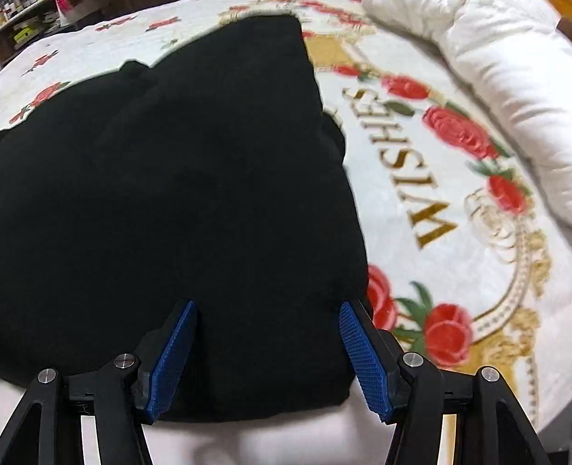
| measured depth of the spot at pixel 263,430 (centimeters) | 14.6 |
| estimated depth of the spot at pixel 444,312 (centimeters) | 19.3 |
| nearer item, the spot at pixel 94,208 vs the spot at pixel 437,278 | spot at pixel 94,208 |
